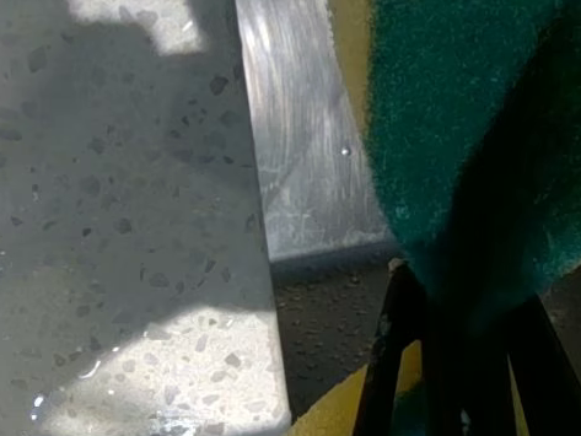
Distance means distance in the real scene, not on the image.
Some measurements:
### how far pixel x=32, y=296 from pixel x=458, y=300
113 mm

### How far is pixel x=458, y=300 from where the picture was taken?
102 mm

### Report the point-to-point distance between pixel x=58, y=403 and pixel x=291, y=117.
248 mm

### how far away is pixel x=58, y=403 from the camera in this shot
190 mm

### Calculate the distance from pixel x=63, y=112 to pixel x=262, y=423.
90 mm

